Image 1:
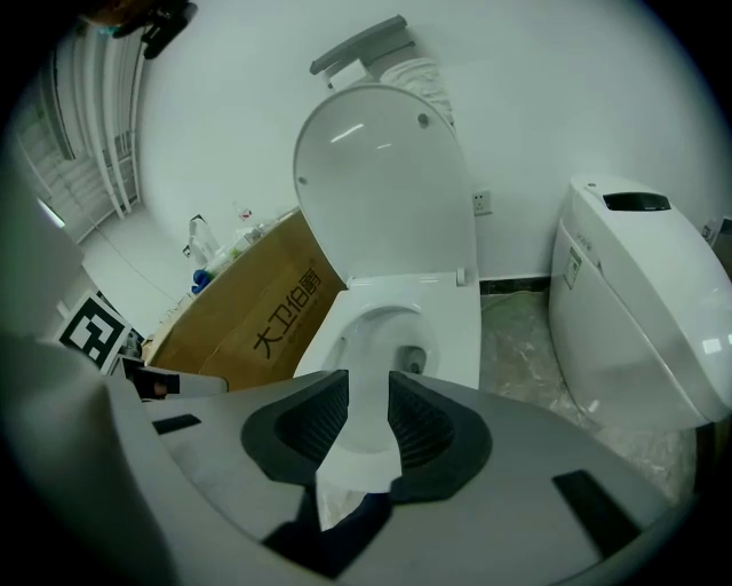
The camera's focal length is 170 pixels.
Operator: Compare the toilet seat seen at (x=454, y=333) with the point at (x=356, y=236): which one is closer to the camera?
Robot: Of the toilet seat seen at (x=454, y=333) and the point at (x=356, y=236), the shallower in depth is the toilet seat seen at (x=454, y=333).
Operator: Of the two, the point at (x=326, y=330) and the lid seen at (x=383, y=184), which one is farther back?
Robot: In this photo, of the point at (x=326, y=330) and the lid seen at (x=383, y=184), the more distant one is the point at (x=326, y=330).
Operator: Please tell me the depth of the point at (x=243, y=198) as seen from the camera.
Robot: The point at (x=243, y=198) appears at a camera distance of 80.8 cm.
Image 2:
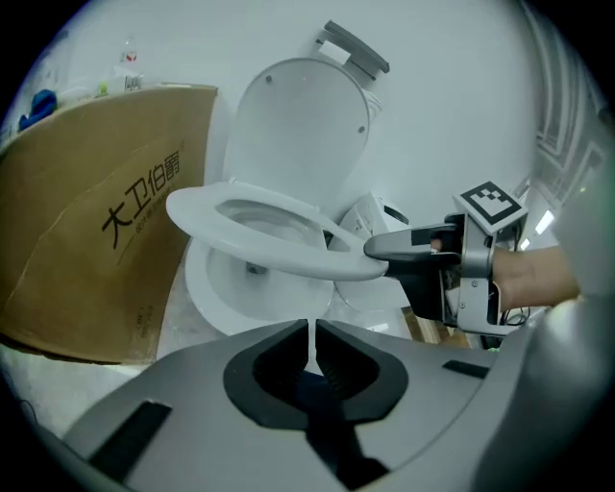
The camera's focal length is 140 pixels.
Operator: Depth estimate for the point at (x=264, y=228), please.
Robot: The z-distance from the camera to the point at (x=264, y=228) is 49.1 cm.
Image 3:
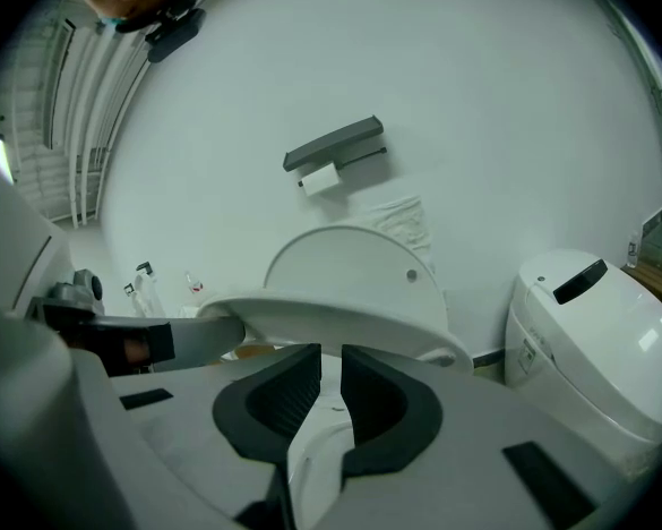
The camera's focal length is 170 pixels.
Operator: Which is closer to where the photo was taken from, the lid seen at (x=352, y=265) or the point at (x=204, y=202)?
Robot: Weighing the lid seen at (x=352, y=265) against the point at (x=204, y=202) for camera distance, the nearer is the lid seen at (x=352, y=265).
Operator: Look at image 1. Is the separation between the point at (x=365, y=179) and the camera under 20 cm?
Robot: nope
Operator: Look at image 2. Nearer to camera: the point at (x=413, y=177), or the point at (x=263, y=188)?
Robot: Between the point at (x=413, y=177) and the point at (x=263, y=188), the one more in the foreground is the point at (x=263, y=188).
